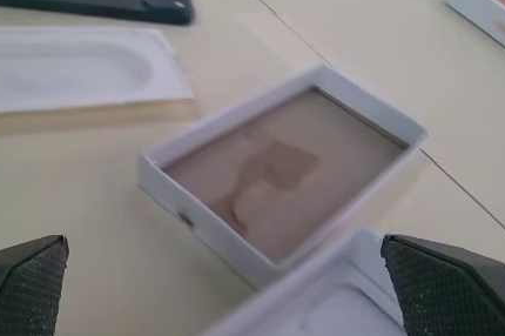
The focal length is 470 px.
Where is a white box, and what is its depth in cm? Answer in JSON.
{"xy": [257, 267], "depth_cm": 21.8}
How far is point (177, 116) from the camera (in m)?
0.30
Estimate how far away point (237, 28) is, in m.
0.40
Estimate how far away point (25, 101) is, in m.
0.27
